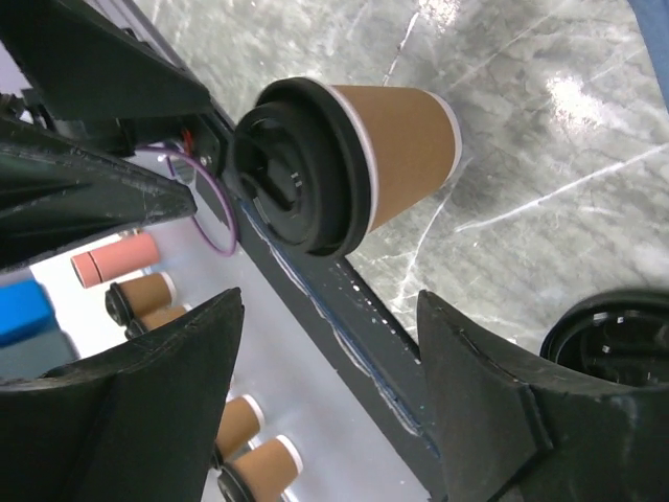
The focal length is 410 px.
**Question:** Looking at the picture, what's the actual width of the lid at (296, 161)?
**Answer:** 0.077 m

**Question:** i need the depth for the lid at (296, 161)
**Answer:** 0.180 m

